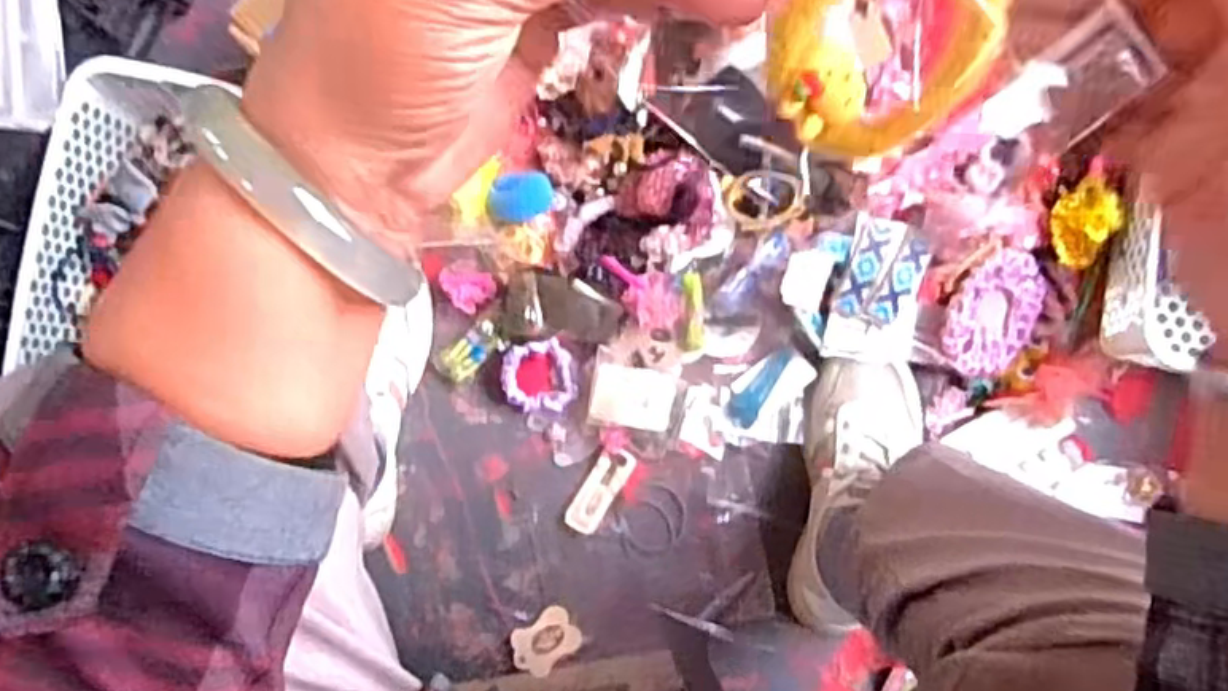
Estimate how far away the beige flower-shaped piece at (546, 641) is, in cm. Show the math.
Edges: (514, 668), (574, 623)
Actual size ≈ 6.2 cm
Size in the image = √((574 − 514)² + (668 − 623)²) = 75 px
Focal length ≈ 960 px
Distance from the camera = focal length × actual size / size in the image = 960 × 6.2 / 75 = 79.4 cm
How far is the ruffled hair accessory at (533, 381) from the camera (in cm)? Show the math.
Edges: (498, 379), (577, 378)
Actual size ≈ 6.3 cm
Size in the image = √((577 − 498)² + (379 − 378)²) = 79 px
Distance from the camera = focal length × actual size / size in the image = 960 × 6.3 / 79 = 76.6 cm
